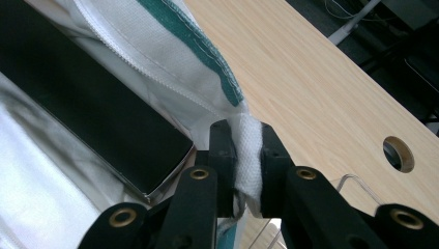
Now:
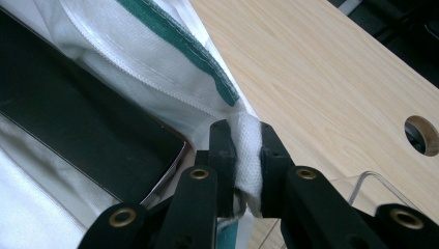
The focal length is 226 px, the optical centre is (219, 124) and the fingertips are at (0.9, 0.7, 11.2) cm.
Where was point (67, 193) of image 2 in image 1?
[83, 181]
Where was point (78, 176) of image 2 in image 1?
[92, 168]
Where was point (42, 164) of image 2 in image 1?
[61, 155]
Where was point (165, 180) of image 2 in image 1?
[171, 177]
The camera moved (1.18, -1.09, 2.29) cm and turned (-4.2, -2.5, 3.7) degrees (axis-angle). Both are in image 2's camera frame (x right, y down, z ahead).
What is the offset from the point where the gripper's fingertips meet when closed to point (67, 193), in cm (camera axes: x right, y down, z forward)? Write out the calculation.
Same point in image 1: (83, 181)
Lens distortion: small
With the camera's turn undone = (83, 181) rotated by (4.2, 2.5, -3.7) degrees = (101, 170)
Parallax in x = 101 - 67 = 34 px
Pixels from centre = 101 - 219 = -118 px
Depth = (focal length · move right - pixels from centre · move ahead) / parallax = (226 · 1.18 - (-118) · 2.29) / 34 = (266.68 - (-270.22)) / 34 = 536.9 / 34 = 15.8 cm
Right of the camera = (x - centre x) · depth / focal length = (67 - 219) · 15.8 / 226 = -10.6 cm
Down from the camera = (y - centre y) · depth / focal length = (193 - 124) · 15.8 / 226 = 4.8 cm
Offset = (right, down, depth) - fingertips = (-10.6, 4.8, 15.8) - (0.9, 0.7, 11.2) = (-11.5, 4.1, 4.6) cm
If I closed now, would that point be between the fingertips? no
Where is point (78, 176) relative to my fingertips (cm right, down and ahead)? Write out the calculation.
Same point in image 1: (92, 168)
Lens distortion: small
With the camera's turn undone = (92, 168) rotated by (4.2, 2.5, -3.7) degrees = (109, 158)
Parallax in x = 109 - 78 = 31 px
Pixels from centre = 109 - 219 = -110 px
Depth = (focal length · move right - pixels from centre · move ahead) / parallax = (226 · 1.18 - (-110) · 2.29) / 31 = (266.68 - (-251.9)) / 31 = 518.58 / 31 = 16.7 cm
Right of the camera = (x - centre x) · depth / focal length = (78 - 219) · 16.7 / 226 = -10.4 cm
Down from the camera = (y - centre y) · depth / focal length = (176 - 124) · 16.7 / 226 = 3.8 cm
Offset = (right, down, depth) - fingertips = (-10.4, 3.8, 16.7) - (0.9, 0.7, 11.2) = (-11.3, 3.1, 5.5) cm
If I closed now, would that point be between the fingertips? no
